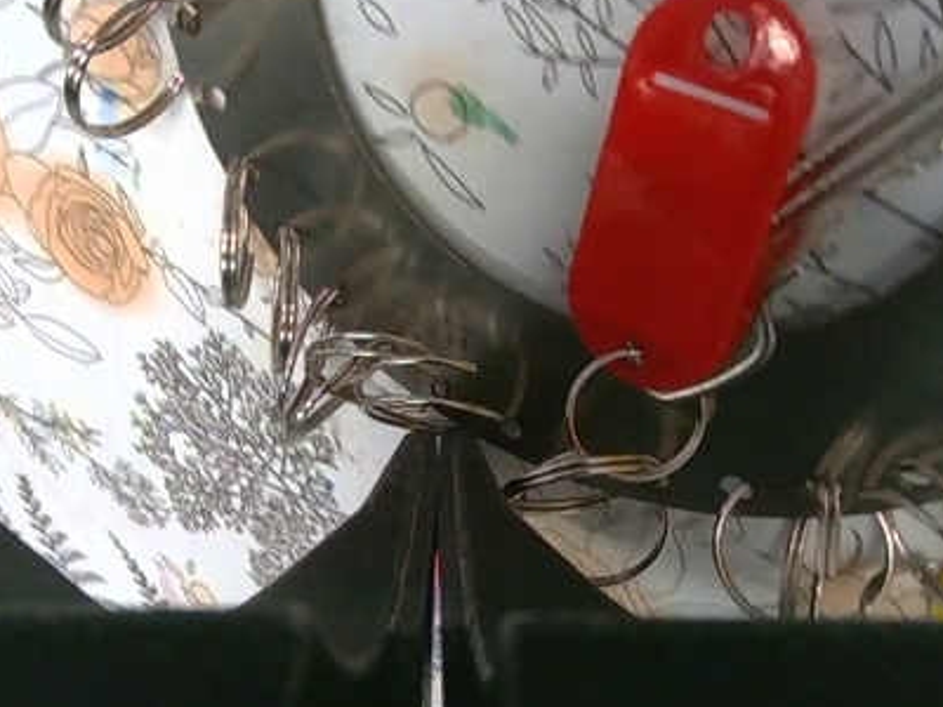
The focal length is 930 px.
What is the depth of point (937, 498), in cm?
11.3
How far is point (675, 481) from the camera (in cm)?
13.1
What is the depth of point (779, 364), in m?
0.116
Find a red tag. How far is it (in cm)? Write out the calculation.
Position in the image: (708, 135)
Endpoints: (601, 160), (777, 207)
Apparent span = √((777 − 601)² + (207 − 160)²) = 182 px
Real span ≈ 2.0 cm
Depth = focal length × real span / apparent span = 930 × 2.0 / 182 = 10.2 cm
